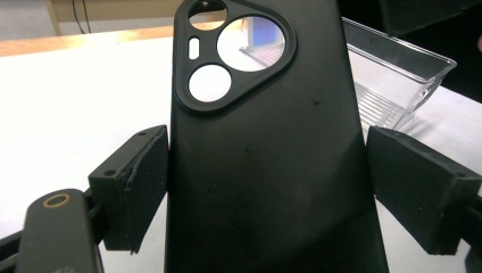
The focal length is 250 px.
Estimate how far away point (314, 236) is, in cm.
8.5
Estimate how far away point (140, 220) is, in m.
0.075
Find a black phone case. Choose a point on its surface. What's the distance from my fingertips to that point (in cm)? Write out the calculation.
Where the fingertips would meet: at (263, 141), depth: about 11.2 cm
Black phone case: at (272, 211), depth: about 8.8 cm
Forward = object depth - fingertip depth = 8.8 - 11.2 = -2.4 cm
Right of the fingertips: about 0.1 cm
Down from the fingertips: about 2.5 cm
Straight-line distance = sqrt(forward^2 + right^2 + down^2) = sqrt((-2.4)^2 + 0.1^2 + 2.5^2) = 3.5 cm
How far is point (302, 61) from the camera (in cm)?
10.1
